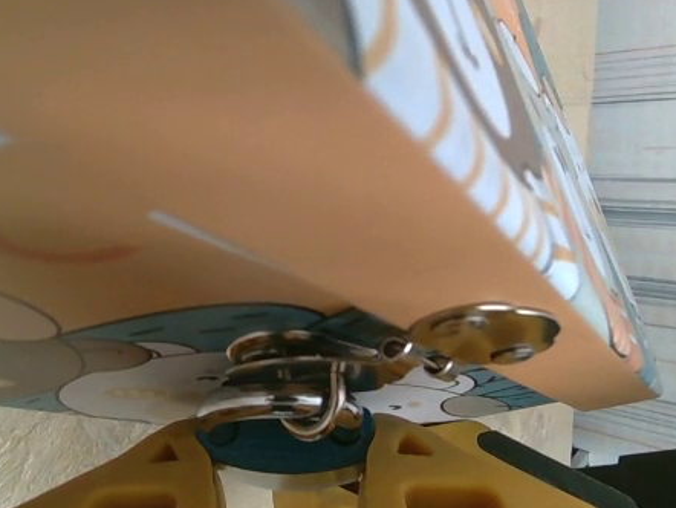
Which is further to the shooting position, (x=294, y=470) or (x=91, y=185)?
(x=294, y=470)

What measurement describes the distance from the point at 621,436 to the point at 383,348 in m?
0.636

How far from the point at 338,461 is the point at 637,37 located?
60.7 cm

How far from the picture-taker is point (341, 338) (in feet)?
0.250

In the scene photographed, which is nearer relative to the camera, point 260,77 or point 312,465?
point 260,77

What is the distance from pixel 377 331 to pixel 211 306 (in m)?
0.021

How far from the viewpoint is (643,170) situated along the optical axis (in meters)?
0.587

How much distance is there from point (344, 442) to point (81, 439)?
91mm

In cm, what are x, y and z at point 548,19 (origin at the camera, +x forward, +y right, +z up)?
(42.0, 14.4, 16.2)

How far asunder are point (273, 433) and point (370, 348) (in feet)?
0.070

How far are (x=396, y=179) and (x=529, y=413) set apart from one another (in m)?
0.459

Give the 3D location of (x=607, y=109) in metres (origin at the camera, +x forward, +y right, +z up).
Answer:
(0.594, 0.258, 0.139)

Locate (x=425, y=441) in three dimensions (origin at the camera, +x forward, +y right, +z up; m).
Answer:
(0.085, 0.012, -0.026)

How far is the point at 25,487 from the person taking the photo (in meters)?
0.136

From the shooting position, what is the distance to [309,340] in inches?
2.94

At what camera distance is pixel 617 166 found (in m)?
0.597

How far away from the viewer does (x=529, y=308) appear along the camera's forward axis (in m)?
0.067

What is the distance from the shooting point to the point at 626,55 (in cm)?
58.1

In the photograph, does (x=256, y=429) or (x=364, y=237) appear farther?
(x=256, y=429)

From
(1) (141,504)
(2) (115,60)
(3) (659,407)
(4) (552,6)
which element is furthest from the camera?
(3) (659,407)

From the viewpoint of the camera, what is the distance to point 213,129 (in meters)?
0.037

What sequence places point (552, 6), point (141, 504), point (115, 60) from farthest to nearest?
1. point (552, 6)
2. point (141, 504)
3. point (115, 60)

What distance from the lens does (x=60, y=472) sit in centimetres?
14.4
